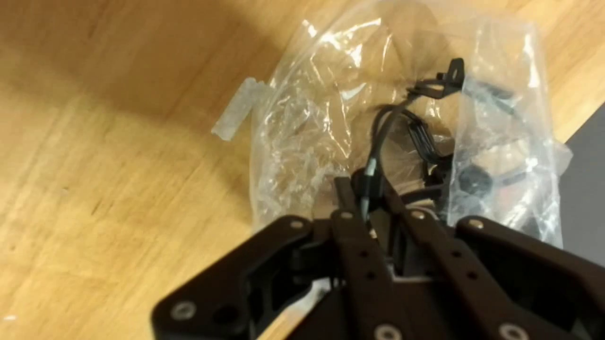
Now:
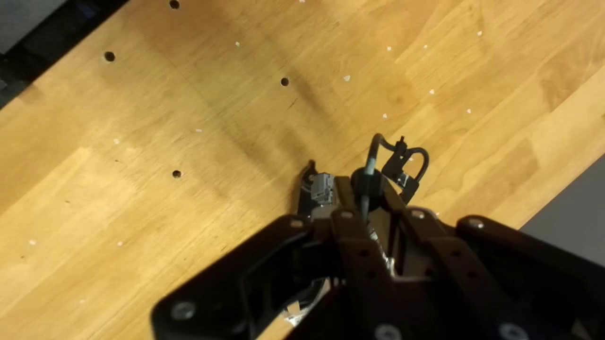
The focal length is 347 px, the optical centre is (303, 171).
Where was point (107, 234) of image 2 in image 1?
out of view
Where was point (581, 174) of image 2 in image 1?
out of view
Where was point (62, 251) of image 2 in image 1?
out of view
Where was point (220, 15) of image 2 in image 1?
out of view
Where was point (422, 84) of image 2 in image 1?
out of view
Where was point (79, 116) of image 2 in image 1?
out of view
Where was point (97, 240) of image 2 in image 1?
out of view
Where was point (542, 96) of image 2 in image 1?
out of view
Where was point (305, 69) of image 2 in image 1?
out of view
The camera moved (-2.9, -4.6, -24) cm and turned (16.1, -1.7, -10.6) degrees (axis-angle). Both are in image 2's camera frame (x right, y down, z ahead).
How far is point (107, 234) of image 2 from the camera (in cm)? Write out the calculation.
Match in image 1: out of view, so can't triangulate
Depth by eye ~ 39.1 cm
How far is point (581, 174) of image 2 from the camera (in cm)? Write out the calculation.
Match in image 1: out of view, so can't triangulate
Depth by eye ~ 55.8 cm
